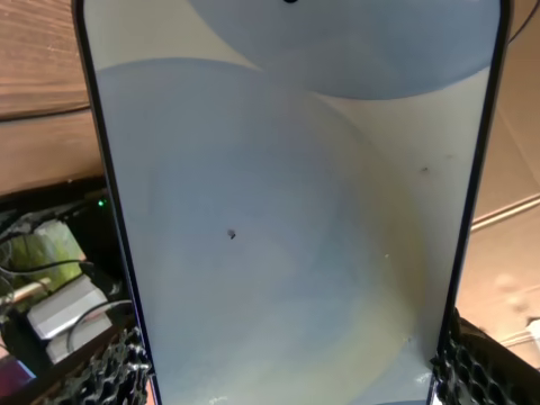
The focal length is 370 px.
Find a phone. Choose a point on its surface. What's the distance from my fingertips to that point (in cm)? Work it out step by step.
Where the fingertips would meet: at (296, 332), depth: about 9.5 cm
Phone: at (289, 225), depth: about 8.2 cm
Ahead = object depth - fingertip depth = 8.2 - 9.5 = -1.3 cm
Right of the fingertips: about -0.1 cm
Down from the fingertips: about -2.9 cm
Distance = sqrt(ahead^2 + right^2 + down^2) = sqrt((-1.3)^2 + (-0.1)^2 + (-2.9)^2) = 3.2 cm
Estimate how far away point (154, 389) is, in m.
0.093
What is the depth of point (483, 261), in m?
0.871
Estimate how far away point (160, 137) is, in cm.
7.4
